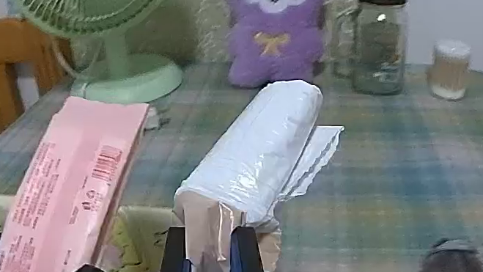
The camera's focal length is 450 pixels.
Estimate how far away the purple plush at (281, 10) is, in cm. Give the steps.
Real size ≈ 12.6 cm
Opposite edges: (232, 13), (321, 9)
Size in the image = √((321 − 232)² + (13 − 9)²) = 89 px
Distance from the camera = focal length × real size ÷ size in the image = 450 × 12.6 ÷ 89 = 63.7 cm
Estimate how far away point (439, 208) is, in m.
0.38
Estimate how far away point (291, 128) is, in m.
0.14
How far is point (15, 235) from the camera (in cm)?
15.0
